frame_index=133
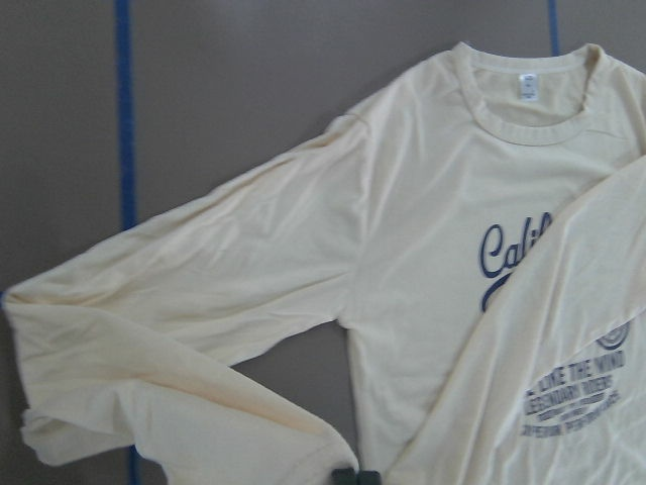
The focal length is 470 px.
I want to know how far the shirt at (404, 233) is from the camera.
39.6 cm.

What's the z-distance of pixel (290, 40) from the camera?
36.7 cm.

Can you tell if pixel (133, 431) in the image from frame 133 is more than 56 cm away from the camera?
No.

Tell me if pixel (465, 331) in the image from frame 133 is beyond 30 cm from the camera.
Yes.

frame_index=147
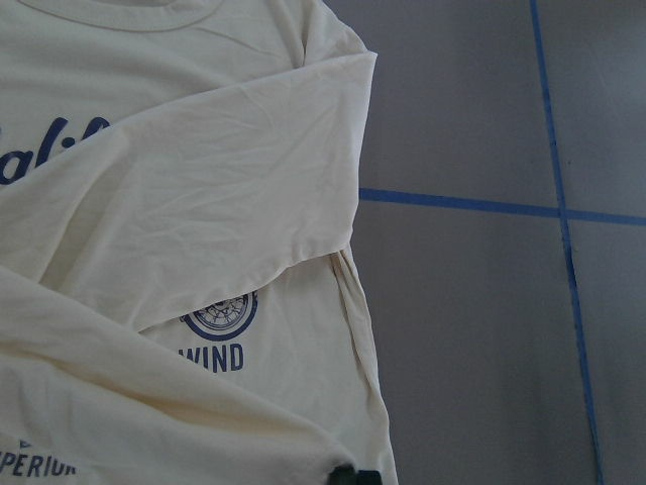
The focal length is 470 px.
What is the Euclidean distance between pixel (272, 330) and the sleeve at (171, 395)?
8.1 cm.

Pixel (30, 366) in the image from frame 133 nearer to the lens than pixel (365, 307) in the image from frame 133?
Yes.

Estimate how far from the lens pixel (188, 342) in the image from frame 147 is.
29.2 cm.

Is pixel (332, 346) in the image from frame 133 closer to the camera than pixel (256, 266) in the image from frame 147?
No.

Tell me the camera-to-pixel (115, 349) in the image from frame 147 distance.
25.3 cm.

